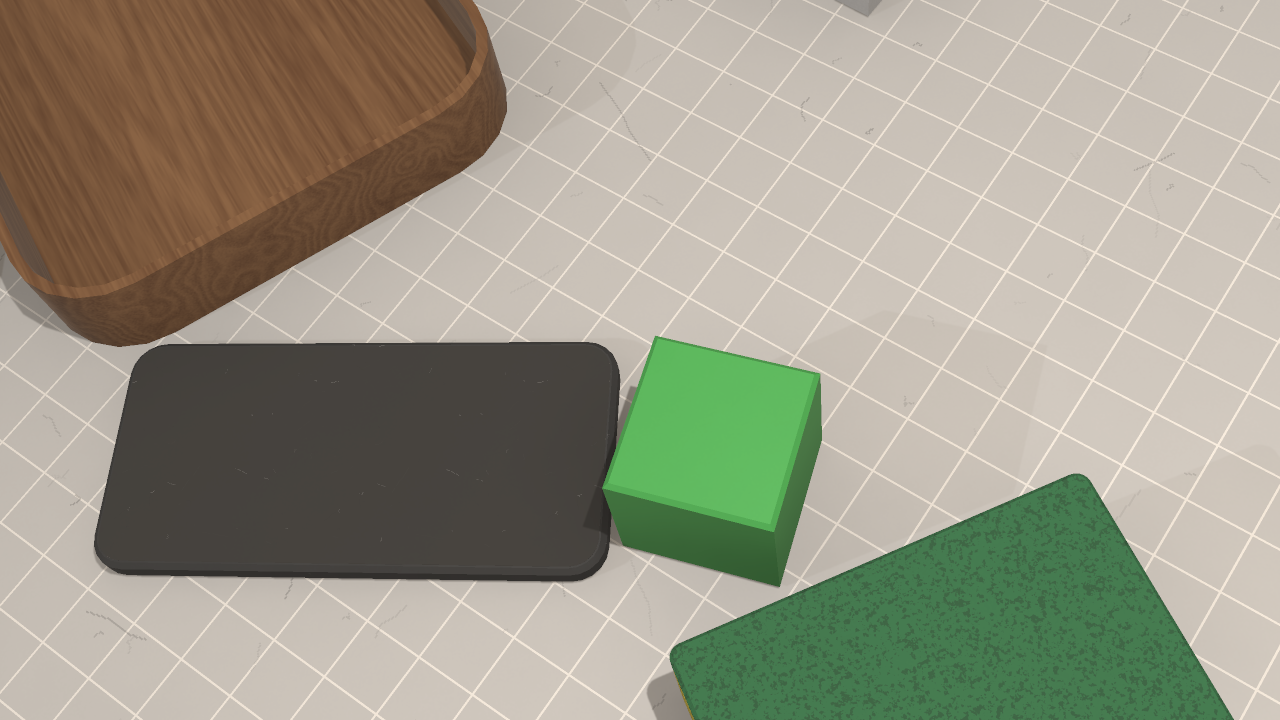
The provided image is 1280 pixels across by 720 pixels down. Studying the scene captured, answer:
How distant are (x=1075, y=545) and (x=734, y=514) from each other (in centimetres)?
8.2

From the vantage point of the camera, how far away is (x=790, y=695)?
360 millimetres

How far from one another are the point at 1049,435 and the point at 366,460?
19.0 cm

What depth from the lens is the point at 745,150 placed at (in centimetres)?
47.4

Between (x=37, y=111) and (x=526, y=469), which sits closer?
(x=526, y=469)

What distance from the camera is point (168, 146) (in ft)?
1.630

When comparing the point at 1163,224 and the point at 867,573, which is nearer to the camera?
the point at 867,573

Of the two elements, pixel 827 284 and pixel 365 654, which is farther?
pixel 827 284

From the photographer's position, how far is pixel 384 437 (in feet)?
1.425

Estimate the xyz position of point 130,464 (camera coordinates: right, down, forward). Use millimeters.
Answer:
(-146, 30, 440)

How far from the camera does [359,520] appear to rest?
42.4 cm

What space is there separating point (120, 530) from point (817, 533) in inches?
7.66

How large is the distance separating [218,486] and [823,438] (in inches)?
6.73

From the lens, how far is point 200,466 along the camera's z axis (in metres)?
0.437

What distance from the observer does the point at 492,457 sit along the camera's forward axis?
1.403 feet

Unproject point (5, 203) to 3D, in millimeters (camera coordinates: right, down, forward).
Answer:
(-197, -48, 475)

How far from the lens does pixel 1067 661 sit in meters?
0.356

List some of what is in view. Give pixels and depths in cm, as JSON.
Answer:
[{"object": "cube", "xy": [716, 459], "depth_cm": 38.1}]
